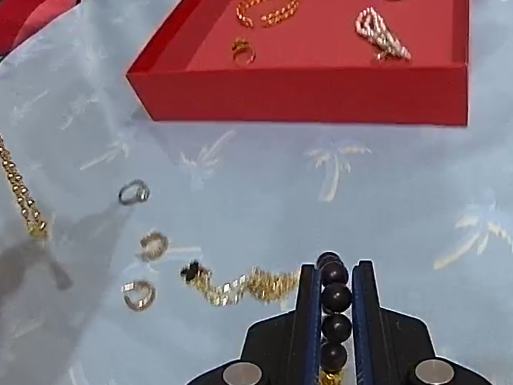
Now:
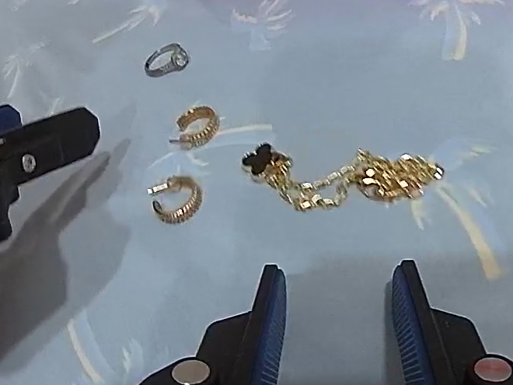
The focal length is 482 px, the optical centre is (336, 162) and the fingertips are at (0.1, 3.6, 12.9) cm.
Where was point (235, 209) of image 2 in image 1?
[175, 304]
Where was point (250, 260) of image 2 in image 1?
[185, 339]
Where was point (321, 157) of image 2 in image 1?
[230, 270]
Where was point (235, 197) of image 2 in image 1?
[176, 296]
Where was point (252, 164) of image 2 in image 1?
[186, 274]
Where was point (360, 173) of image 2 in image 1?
[251, 282]
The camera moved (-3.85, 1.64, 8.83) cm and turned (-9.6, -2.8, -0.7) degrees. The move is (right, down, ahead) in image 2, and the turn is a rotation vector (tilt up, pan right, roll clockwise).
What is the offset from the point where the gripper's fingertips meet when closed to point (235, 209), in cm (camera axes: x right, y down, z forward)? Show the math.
Same point in image 1: (175, 304)
Lens distortion: too large to triangulate
Depth ≈ 15.5 cm
Right of the camera = (x - centre x) * depth / focal length = (235 - 336) * 15.5 / 482 = -3.2 cm
Down from the camera = (y - centre y) * depth / focal length = (209 - 162) * 15.5 / 482 = 1.5 cm
Offset = (right, down, depth) - fingertips = (-3.2, 1.5, 15.5) - (0.1, 3.6, 12.9) = (-3.3, -2.1, 2.6) cm
Between the fingers? no
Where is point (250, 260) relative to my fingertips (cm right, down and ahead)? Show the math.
Same point in image 1: (185, 339)
Lens distortion: too large to triangulate
Depth ≈ 14.2 cm
Right of the camera = (x - centre x) * depth / focal length = (250 - 336) * 14.2 / 482 = -2.5 cm
Down from the camera = (y - centre y) * depth / focal length = (260 - 162) * 14.2 / 482 = 2.9 cm
Offset = (right, down, depth) - fingertips = (-2.5, 2.9, 14.2) - (0.1, 3.6, 12.9) = (-2.6, -0.7, 1.3) cm
Between the fingers? maybe
